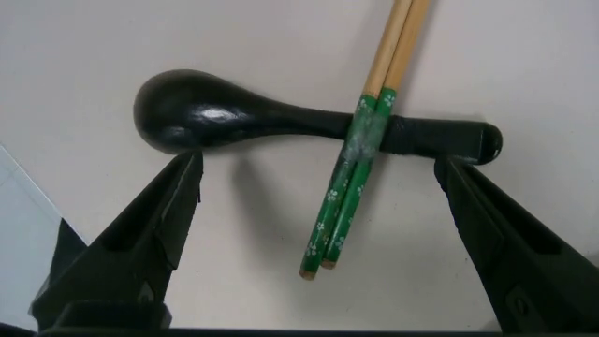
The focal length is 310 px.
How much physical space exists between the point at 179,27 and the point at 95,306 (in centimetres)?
15.0

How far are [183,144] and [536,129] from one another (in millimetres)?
178

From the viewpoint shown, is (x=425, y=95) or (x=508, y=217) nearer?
(x=508, y=217)

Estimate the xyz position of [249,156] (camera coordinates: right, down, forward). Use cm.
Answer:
(-2.6, -0.5, 16.1)

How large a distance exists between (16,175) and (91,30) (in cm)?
9.0

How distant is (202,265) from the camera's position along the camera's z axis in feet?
0.529

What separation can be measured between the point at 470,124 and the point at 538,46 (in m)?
0.075

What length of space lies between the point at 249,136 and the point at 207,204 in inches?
1.86

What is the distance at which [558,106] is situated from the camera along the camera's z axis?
157 mm

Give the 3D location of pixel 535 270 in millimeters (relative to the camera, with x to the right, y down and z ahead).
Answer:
(55, 24, 69)

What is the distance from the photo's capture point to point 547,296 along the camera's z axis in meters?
0.066

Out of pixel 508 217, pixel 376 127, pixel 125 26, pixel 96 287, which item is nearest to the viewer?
pixel 96 287

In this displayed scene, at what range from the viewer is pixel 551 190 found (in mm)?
156

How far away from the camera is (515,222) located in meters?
0.084

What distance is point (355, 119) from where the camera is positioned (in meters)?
0.135

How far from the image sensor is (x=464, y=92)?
15.9cm

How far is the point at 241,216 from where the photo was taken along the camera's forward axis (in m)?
0.161

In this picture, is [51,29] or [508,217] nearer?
[508,217]

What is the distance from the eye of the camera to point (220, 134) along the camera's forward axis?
138mm

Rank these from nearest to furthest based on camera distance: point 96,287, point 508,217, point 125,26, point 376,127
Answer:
point 96,287 < point 508,217 < point 376,127 < point 125,26

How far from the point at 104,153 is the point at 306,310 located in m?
0.138

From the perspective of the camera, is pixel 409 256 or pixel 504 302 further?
pixel 409 256

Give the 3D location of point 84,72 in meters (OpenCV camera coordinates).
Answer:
(-0.118, -0.052, 0.166)
